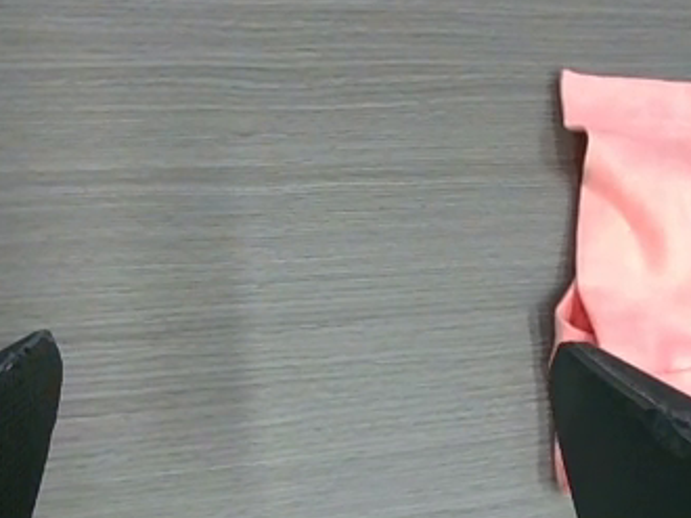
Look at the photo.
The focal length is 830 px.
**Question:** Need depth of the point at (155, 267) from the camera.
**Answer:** 14 in.

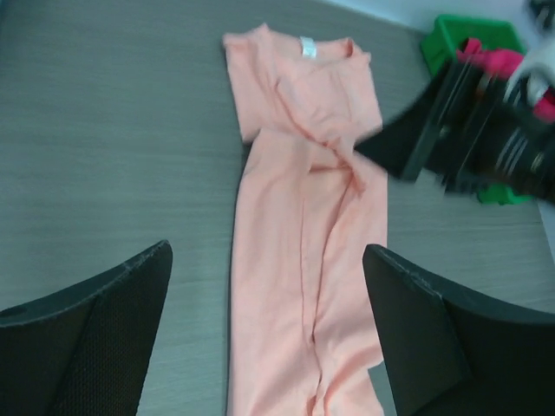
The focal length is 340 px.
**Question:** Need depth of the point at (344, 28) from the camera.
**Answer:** 23 in.

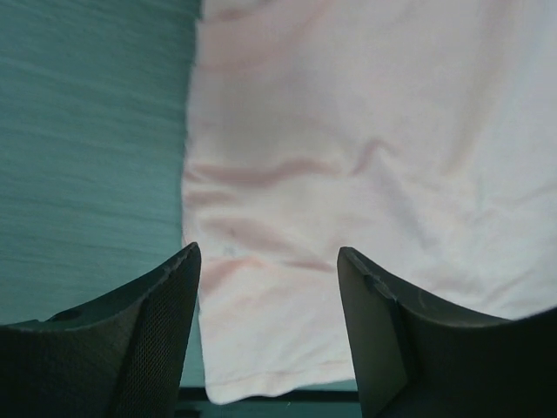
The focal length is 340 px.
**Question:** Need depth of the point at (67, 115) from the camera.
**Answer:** 7 in.

